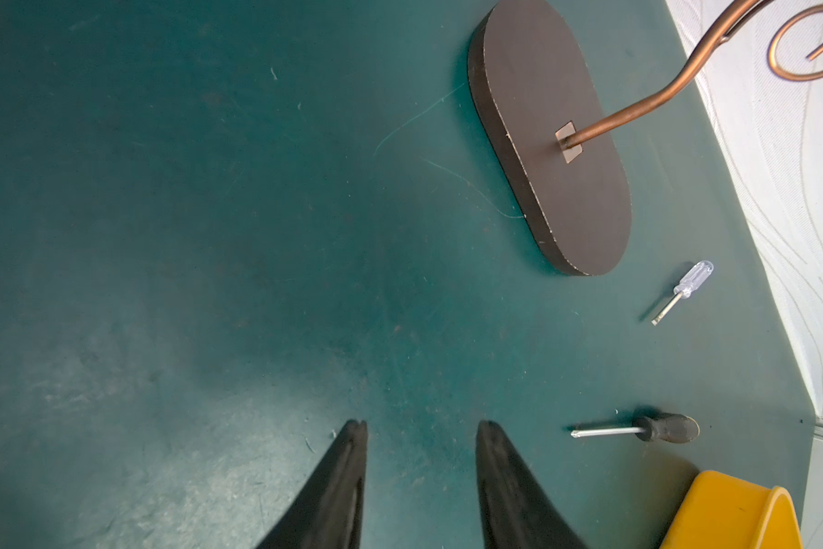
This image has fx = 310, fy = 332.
The gripper must shift which way to line up with the screwdriver at (700, 271), left or right?
Answer:
right
